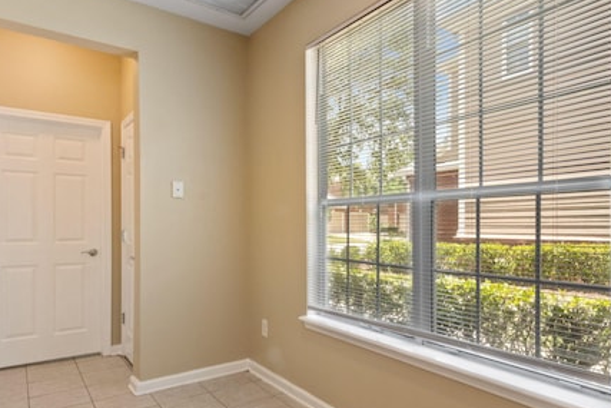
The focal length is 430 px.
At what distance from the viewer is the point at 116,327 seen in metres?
3.93

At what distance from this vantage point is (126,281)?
3830mm

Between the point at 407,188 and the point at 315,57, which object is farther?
the point at 315,57

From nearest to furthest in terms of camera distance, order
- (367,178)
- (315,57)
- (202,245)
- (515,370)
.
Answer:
(515,370) < (367,178) < (315,57) < (202,245)

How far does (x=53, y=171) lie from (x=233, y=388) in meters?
2.32

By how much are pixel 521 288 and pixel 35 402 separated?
9.81 ft

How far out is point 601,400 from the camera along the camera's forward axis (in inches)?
49.6

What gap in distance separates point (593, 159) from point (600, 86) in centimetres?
23

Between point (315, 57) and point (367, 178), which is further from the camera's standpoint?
point (315, 57)

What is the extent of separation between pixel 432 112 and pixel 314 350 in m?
1.57

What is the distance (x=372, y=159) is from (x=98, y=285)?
2.85m

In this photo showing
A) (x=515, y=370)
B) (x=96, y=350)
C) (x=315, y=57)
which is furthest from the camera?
(x=96, y=350)

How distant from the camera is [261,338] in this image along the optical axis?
3.21 metres

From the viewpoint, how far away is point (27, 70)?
12.1 feet

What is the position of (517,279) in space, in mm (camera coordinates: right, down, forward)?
(794, 283, 1517)

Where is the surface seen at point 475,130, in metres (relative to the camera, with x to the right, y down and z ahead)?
(0.70, -0.30, 1.70)

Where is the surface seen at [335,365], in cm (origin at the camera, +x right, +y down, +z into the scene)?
(18, 92, 241)

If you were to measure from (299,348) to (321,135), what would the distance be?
4.46 feet

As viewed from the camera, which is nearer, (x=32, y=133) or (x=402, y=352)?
(x=402, y=352)

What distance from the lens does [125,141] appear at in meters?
3.90

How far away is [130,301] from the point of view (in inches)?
143

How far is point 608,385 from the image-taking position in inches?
49.5

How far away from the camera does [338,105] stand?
252 centimetres
